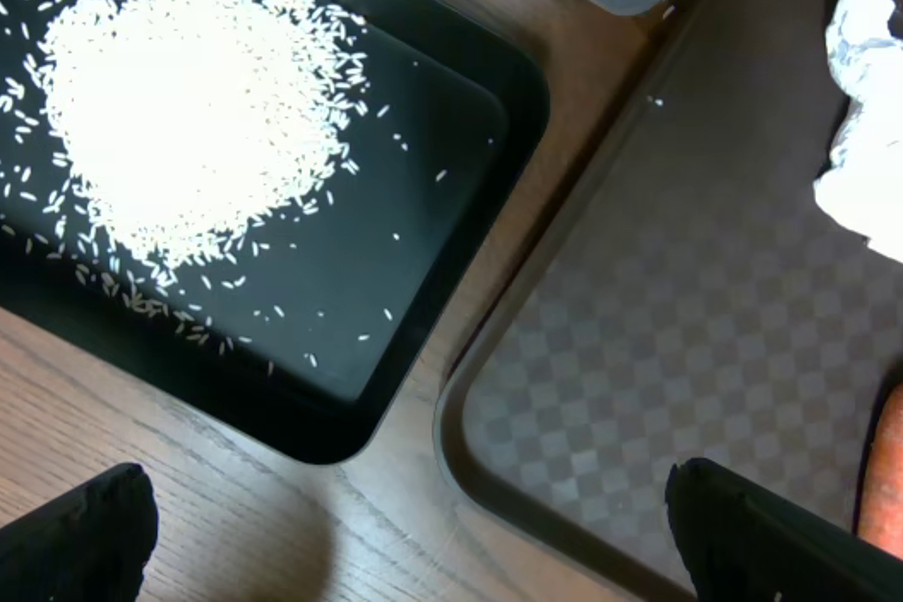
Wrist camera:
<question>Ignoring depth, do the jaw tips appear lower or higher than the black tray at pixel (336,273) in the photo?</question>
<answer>The jaw tips are lower in the photo.</answer>
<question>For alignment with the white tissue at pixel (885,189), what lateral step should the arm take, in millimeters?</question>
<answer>About 211 mm right, I think.</answer>
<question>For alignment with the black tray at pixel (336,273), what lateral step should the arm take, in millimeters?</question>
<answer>About 32 mm left, I think.</answer>
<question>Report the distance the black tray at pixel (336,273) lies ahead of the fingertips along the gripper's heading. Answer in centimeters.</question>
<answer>17 cm forward.</answer>
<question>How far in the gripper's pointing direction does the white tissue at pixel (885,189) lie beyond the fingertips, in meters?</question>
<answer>Looks like 0.17 m.</answer>
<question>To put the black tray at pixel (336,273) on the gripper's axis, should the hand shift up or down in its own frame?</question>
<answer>It's down in the gripper's frame.</answer>
